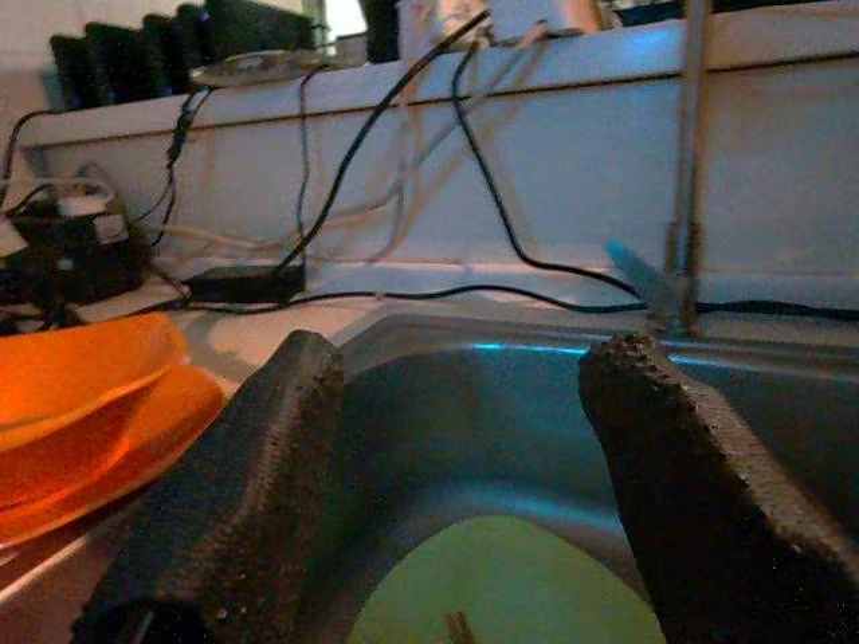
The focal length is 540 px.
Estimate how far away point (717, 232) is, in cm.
45.4
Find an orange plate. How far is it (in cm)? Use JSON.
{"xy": [180, 405], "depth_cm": 34.6}
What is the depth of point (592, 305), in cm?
49.6
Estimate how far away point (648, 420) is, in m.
0.08
